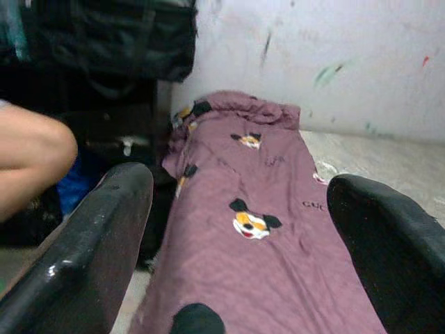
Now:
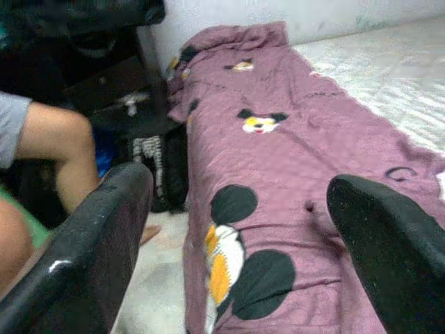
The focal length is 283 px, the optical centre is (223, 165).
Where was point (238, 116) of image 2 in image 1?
[230, 206]
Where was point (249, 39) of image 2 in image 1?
[263, 113]
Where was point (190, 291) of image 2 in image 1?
out of view
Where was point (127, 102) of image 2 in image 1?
[125, 143]
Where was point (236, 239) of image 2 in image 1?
out of view
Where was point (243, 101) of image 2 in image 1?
[240, 187]
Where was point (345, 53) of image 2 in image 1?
[348, 157]
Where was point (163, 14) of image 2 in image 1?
[188, 73]
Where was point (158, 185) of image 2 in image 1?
hidden
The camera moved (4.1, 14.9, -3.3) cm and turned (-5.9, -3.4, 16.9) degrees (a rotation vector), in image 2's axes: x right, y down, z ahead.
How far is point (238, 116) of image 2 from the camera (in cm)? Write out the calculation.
Same point in image 1: (230, 206)
Lens distortion: small
Without the rotation = (230, 206) rotated by (5.9, 3.4, -16.9) degrees = (254, 171)
Parallax in y = 171 - 116 = 55 px
Pixels from centre = 171 - 165 = 6 px
Depth = (focal length * move down - pixels from centre * move ahead) / parallax = (283 * 14.9 - 6 * (-3.3)) / 55 = (4216.7 - (-19.8)) / 55 = 4236.5 / 55 = 77.0 cm
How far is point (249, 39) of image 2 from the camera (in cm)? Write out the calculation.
Same point in image 1: (263, 113)
Lens distortion: small
Without the rotation = (263, 113) rotated by (5.9, 3.4, -16.9) degrees = (259, 70)
Parallax in y = 70 - 39 = 31 px
Pixels from centre = 70 - 165 = -95 px
Depth = (focal length * move down - pixels from centre * move ahead) / parallax = (283 * 14.9 - (-95) * (-3.3)) / 31 = (4216.7 - 313.5) / 31 = 3903.2 / 31 = 125.9 cm
